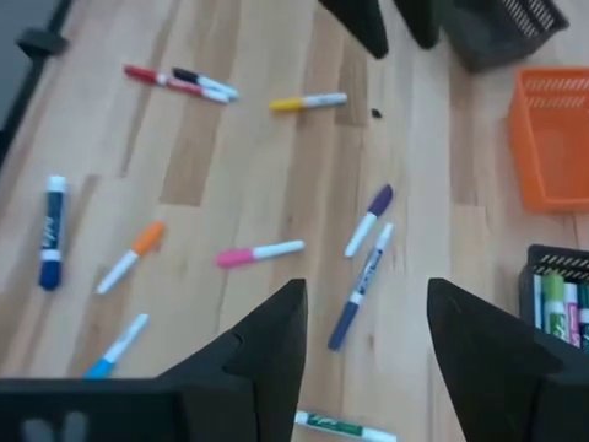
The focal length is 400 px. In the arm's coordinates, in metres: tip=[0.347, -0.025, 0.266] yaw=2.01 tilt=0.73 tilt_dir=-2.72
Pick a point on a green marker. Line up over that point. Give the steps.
Green marker: at (315, 421)
Going straight down, the gripper lands at: (337, 353)
Error right in the picture ~ -0.019 m
Error up in the picture ~ -0.057 m
Picture right, in the arm's axes = (cos(yaw), sin(yaw)) = (cos(2.01), sin(2.01)) = (-0.425, 0.905)
Picture up, in the arm's axes = (-sin(yaw), cos(yaw)) = (-0.905, -0.425)
Move = error right * picture right + error up * picture up = -0.019 * (-0.425, 0.905) + (-0.057) * (-0.905, -0.425) = (0.060, 0.007) m
Goal = tip + move = (0.347, -0.025) + (0.060, 0.007) = (0.407, -0.018) m
Distance to move = sqrt(0.060**2 + 0.007**2) = 0.060 m
Lined up to begin with (within 0.02 m)? 0.060 >= 0.02, so no
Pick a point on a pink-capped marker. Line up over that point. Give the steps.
Pink-capped marker: at (238, 257)
Going straight down, the gripper lands at: (337, 353)
Error right in the picture ~ -0.097 m
Error up in the picture ~ 0.090 m
Picture right, in the arm's axes = (cos(yaw), sin(yaw)) = (cos(2.01), sin(2.01)) = (-0.425, 0.905)
Picture up, in the arm's axes = (-sin(yaw), cos(yaw)) = (-0.905, -0.425)
Move = error right * picture right + error up * picture up = -0.097 * (-0.425, 0.905) + 0.090 * (-0.905, -0.425) = (-0.040, -0.126) m
Goal = tip + move = (0.347, -0.025) + (-0.040, -0.126) = (0.307, -0.151) m
Distance to move = sqrt((-0.040)**2 + (-0.126)**2) = 0.132 m
Lined up to begin with (within 0.02 m)? 0.132 >= 0.02, so no
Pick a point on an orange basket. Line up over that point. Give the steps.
Orange basket: at (579, 141)
Going straight down, the gripper lands at: (337, 353)
Error right in the picture ~ 0.274 m
Error up in the picture ~ 0.224 m
Picture right, in the arm's axes = (cos(yaw), sin(yaw)) = (cos(2.01), sin(2.01)) = (-0.425, 0.905)
Picture up, in the arm's axes = (-sin(yaw), cos(yaw)) = (-0.905, -0.425)
Move = error right * picture right + error up * picture up = 0.274 * (-0.425, 0.905) + 0.224 * (-0.905, -0.425) = (-0.319, 0.153) m
Goal = tip + move = (0.347, -0.025) + (-0.319, 0.153) = (0.028, 0.128) m
Distance to move = sqrt((-0.319)**2 + 0.153**2) = 0.354 m
Lined up to begin with (within 0.02 m)? 0.354 >= 0.02, so no
